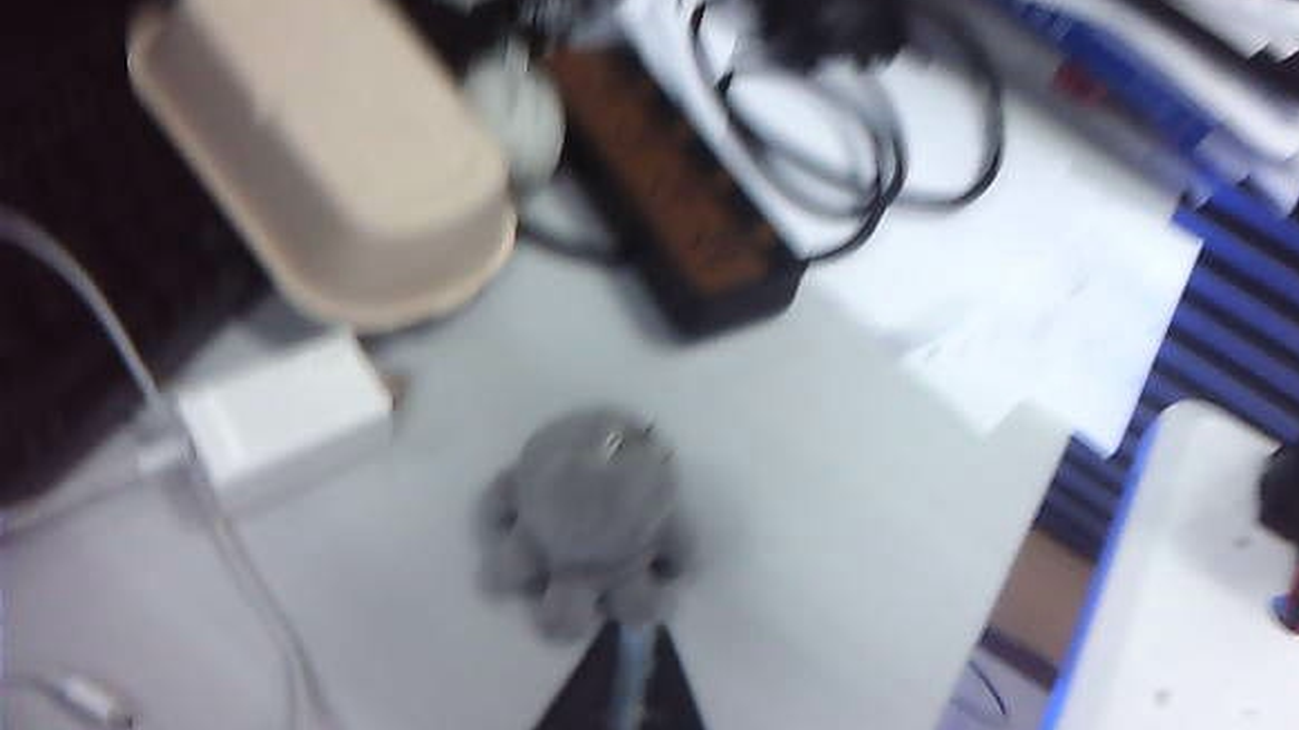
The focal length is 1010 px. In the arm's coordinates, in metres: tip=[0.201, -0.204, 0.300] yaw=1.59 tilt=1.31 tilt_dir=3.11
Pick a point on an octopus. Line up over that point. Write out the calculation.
Octopus: at (585, 516)
Going straight down, the gripper lands: below the picture
Gap right in the picture ≈ 0.004 m
Gap up in the picture ≈ 0.154 m
Picture right, in the arm's axes = (cos(yaw), sin(yaw)) = (cos(1.59), sin(1.59)) = (-0.019, 1.000)
Picture up, in the arm's axes = (-sin(yaw), cos(yaw)) = (-1.000, -0.019)
Move = gap right * picture right + gap up * picture up = 0.004 * (-0.019, 1.000) + 0.154 * (-1.000, -0.019) = (-0.154, 0.001) m
Target = tip + move = (0.201, -0.204) + (-0.154, 0.001) = (0.047, -0.203) m
Length of the move = sqrt((-0.154)^2 + 0.001^2) = 0.154 m
Lined up before the move (within 0.02 m)? 0.154 >= 0.02, so no
